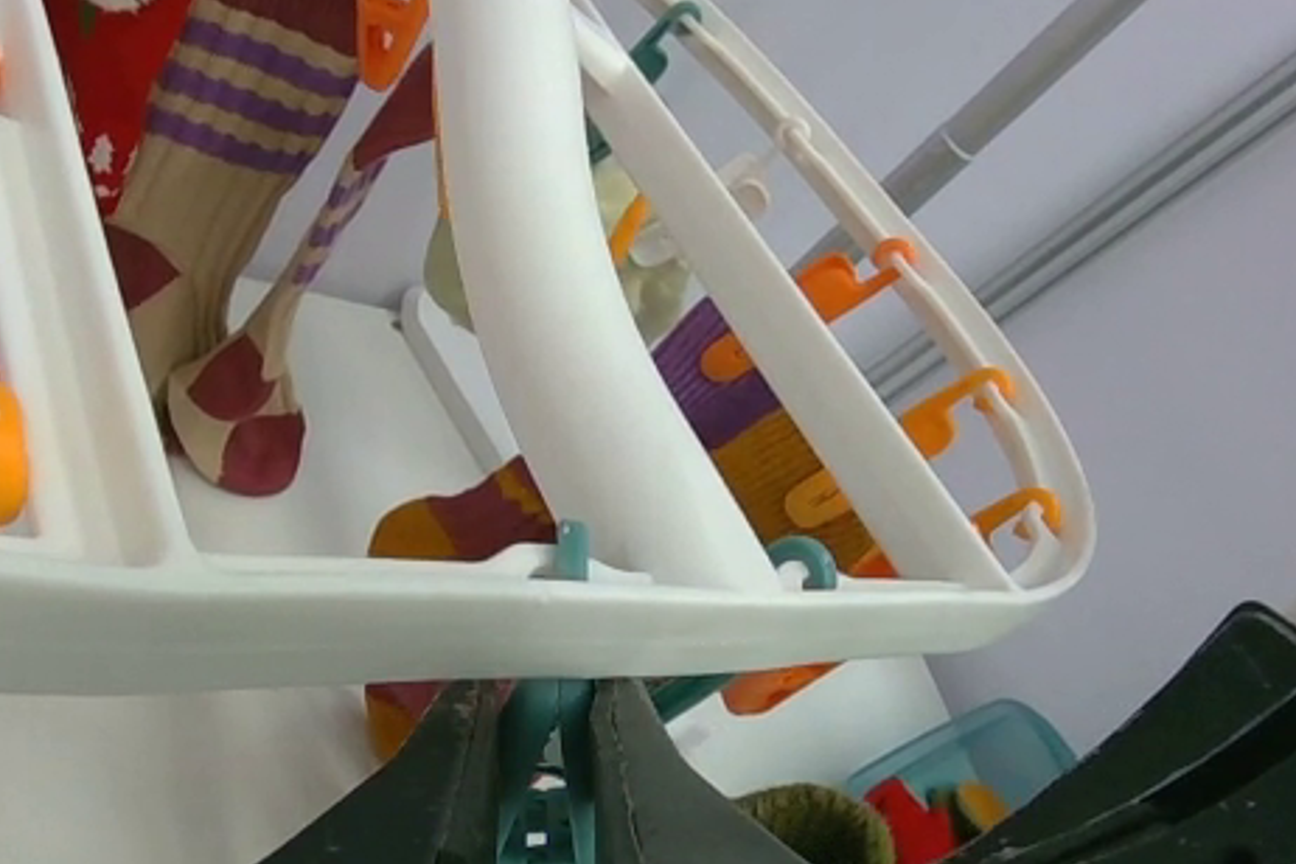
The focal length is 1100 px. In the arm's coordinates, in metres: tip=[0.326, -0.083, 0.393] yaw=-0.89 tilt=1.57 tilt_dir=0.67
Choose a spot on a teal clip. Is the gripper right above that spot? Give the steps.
Teal clip: pixel (680, 9)
Going straight down, the gripper lands at: (543, 698)
Offset right in the image: about 0.033 m
Offset up in the image: about 0.222 m
Image right, in the arm's axes = (cos(yaw), sin(yaw)) = (cos(-0.89), sin(-0.89)) = (0.629, -0.777)
Image up, in the arm's axes = (-sin(yaw), cos(yaw)) = (0.777, 0.629)
Move = offset right * image right + offset up * image up = 0.033 * (0.629, -0.777) + 0.222 * (0.777, 0.629) = (0.193, 0.114) m
New position = tip + move = (0.326, -0.083) + (0.193, 0.114) = (0.519, 0.031) m
Distance to move = sqrt(0.193^2 + 0.114^2) = 0.224 m
Lined up (within 0.02 m)? 0.224 >= 0.02, so no
